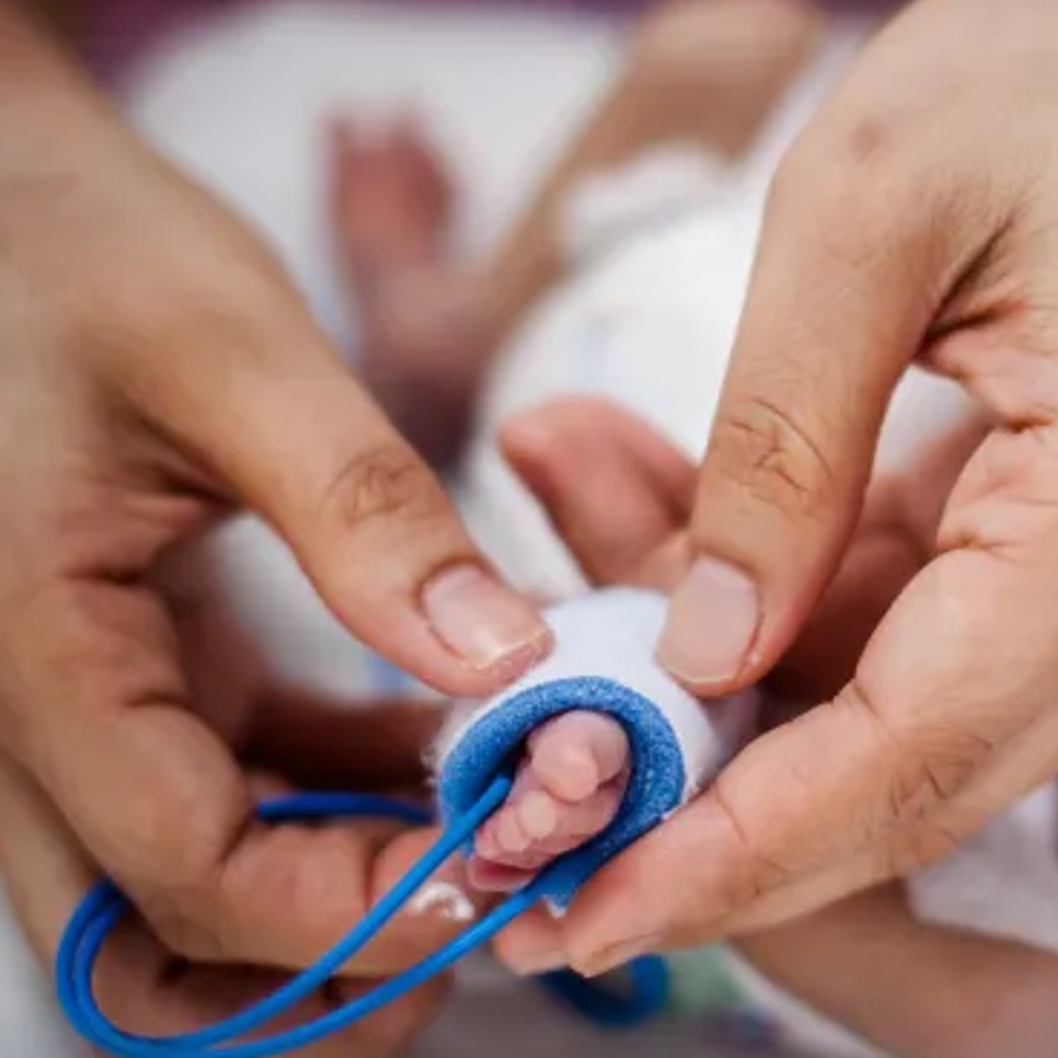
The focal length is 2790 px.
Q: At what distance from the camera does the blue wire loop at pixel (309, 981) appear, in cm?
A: 32.5 cm
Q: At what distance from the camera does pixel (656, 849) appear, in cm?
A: 32.0 cm
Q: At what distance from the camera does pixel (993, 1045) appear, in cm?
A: 37.2 cm
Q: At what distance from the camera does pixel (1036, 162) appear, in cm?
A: 34.1 cm
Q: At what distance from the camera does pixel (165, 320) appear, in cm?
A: 35.9 cm
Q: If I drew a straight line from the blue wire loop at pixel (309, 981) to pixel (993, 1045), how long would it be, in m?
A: 0.101 m
